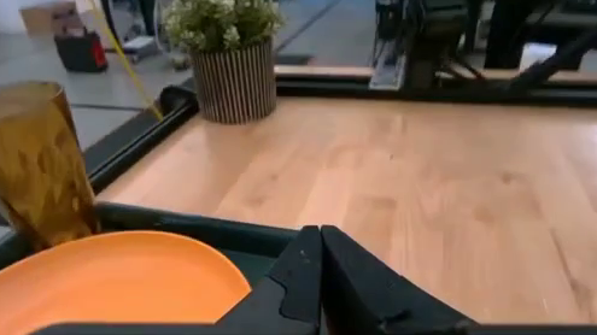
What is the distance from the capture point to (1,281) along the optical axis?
30.3 cm

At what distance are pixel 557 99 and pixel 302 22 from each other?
4.896 meters

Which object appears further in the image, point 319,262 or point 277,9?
point 277,9

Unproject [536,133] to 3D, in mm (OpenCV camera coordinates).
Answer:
(326, -47, 549)

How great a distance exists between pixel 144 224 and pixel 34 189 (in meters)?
0.108

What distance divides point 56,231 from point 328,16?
5.421m

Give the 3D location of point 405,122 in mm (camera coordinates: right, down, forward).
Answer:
(161, -68, 600)

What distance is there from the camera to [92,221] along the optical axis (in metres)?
0.359

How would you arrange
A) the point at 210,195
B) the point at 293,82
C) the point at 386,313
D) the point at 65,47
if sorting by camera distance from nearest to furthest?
the point at 386,313, the point at 210,195, the point at 293,82, the point at 65,47

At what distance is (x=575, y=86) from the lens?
0.642 metres

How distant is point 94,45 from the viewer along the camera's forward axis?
412.6 cm

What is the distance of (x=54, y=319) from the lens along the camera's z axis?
30.4 centimetres

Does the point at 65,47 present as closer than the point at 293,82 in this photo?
No

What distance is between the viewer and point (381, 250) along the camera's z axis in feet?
1.202

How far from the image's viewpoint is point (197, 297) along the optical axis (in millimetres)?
316

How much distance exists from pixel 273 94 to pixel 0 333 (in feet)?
1.601

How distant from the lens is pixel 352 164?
1.650ft

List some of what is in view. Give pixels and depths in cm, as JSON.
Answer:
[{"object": "cup", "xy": [19, 159], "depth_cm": 28.7}]
